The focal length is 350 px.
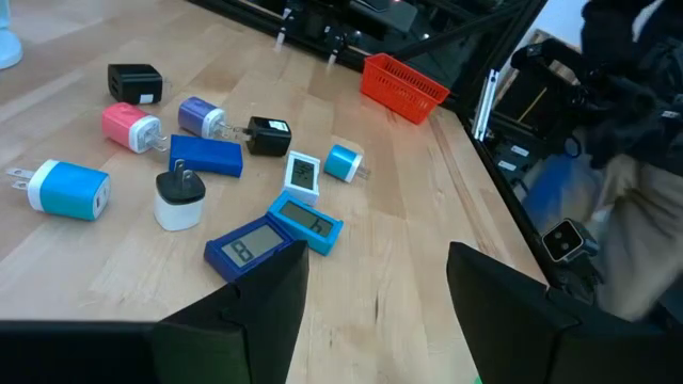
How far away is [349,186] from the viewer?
0.399 metres

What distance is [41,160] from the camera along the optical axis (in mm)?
258

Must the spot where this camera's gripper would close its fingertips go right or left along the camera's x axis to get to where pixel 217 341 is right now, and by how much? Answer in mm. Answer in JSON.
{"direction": "left", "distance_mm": 28}

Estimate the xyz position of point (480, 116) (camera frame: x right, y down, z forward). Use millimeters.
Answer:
(285, -165, 722)

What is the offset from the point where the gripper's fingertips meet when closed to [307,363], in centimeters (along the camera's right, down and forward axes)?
(-3.4, 9.0, 11.4)

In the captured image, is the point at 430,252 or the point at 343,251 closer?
the point at 343,251

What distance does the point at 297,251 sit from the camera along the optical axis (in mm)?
95

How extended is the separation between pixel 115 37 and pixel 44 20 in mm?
69

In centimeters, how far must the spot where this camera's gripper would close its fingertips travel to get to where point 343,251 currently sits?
20.8

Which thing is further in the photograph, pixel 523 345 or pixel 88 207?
pixel 88 207

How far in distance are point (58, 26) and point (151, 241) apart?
0.348 metres

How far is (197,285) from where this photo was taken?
234 mm

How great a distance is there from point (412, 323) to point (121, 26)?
53.1 cm

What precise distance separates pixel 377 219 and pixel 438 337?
135 millimetres

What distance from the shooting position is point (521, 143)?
2.895 feet

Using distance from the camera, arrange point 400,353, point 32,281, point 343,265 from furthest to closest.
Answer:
point 343,265 → point 400,353 → point 32,281

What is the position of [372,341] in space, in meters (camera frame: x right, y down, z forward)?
(0.021, 0.109, 0.256)

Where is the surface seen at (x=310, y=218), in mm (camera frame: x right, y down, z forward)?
(-31, 21, 311)

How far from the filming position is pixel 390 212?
15.41 inches

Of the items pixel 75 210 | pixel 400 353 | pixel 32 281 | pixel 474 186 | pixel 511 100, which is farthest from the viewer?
pixel 511 100

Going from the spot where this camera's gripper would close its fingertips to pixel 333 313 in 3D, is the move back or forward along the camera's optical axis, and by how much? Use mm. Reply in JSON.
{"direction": "forward", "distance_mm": 151}

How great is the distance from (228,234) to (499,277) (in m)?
0.220

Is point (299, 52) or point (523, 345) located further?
point (299, 52)

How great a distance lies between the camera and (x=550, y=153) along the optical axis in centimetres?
90.3

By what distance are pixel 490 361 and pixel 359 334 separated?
0.189m

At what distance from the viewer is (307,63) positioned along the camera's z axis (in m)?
0.657

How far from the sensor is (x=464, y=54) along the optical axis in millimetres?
802
